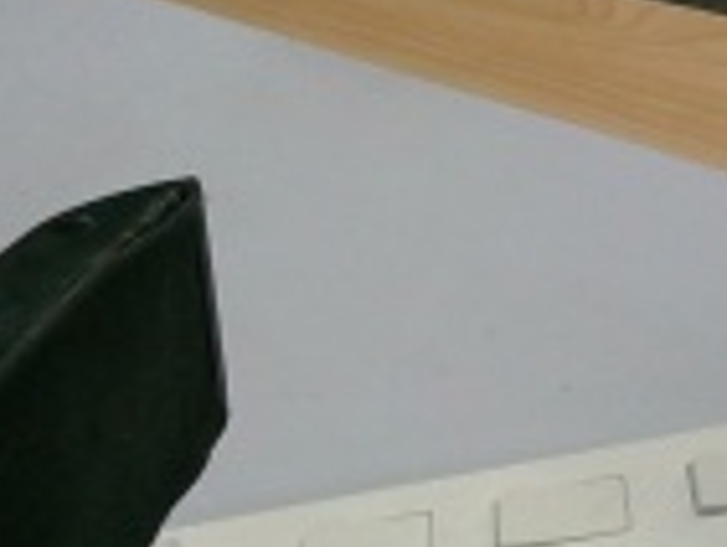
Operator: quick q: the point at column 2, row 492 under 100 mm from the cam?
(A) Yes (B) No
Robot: A
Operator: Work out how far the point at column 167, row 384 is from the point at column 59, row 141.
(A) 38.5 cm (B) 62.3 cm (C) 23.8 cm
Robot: A
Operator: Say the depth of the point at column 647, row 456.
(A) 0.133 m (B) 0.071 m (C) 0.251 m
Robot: C
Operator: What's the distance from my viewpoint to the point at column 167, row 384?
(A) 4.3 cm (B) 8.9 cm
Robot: B
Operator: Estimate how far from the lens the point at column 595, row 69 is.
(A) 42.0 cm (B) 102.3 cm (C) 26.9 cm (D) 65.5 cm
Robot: A
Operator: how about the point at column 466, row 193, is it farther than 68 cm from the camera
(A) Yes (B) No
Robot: B
